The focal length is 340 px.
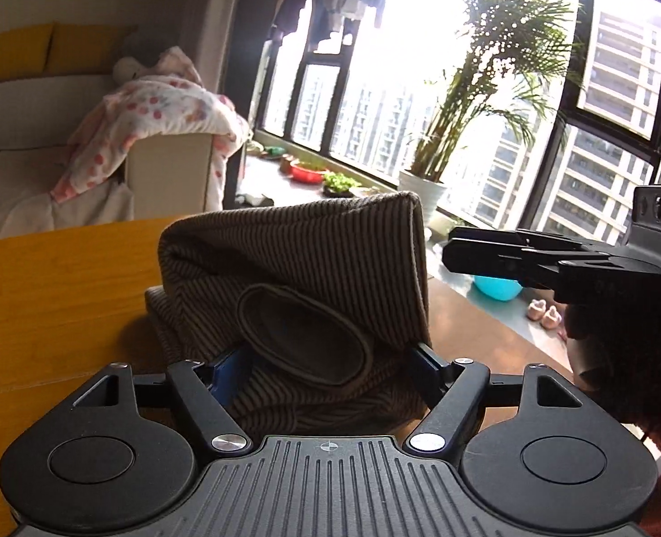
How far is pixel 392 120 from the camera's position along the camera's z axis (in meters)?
2.56

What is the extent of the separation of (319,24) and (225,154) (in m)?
2.29

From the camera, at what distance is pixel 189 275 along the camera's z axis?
171mm

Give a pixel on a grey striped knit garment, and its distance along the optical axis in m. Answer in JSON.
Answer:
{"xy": [308, 281], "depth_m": 0.147}

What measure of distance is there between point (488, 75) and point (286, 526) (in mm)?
2203

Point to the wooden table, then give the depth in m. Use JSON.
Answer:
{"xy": [56, 290], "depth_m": 0.254}

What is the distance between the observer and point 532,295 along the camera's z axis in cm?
181.0

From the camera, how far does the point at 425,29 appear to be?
2.01m

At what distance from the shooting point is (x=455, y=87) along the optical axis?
5.745 feet

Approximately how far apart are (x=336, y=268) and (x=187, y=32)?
4.206 feet

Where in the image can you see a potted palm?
(421, 191)

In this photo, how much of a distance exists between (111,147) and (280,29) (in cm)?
218.5

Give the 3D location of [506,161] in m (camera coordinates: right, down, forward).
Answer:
(1.144, -0.691, 1.896)

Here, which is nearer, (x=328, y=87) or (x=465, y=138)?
(x=465, y=138)

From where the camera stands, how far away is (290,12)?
205.9 cm

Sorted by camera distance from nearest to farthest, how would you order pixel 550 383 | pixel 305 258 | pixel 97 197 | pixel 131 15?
pixel 550 383 → pixel 305 258 → pixel 97 197 → pixel 131 15

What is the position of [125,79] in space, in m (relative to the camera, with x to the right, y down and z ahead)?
(-0.762, -0.701, 0.942)

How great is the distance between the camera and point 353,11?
5.906ft

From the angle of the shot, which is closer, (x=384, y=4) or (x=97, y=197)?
(x=97, y=197)

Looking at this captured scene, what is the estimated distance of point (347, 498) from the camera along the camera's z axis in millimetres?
47
